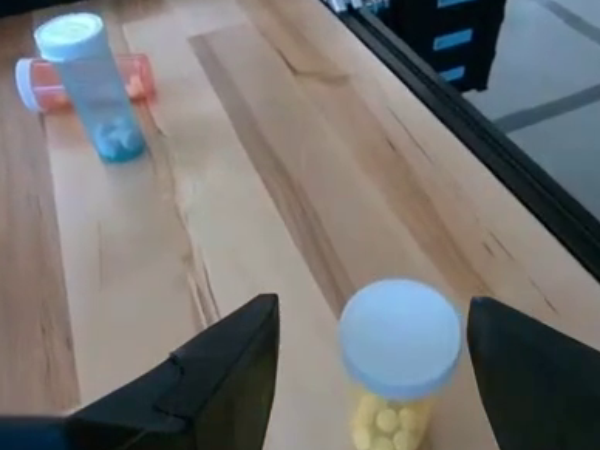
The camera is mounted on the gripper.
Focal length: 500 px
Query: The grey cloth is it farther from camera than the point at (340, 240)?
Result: I don't see the grey cloth anywhere in the frame.
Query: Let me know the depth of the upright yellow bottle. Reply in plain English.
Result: It's roughly 0.101 m from the lens.
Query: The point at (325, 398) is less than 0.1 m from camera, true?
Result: No.
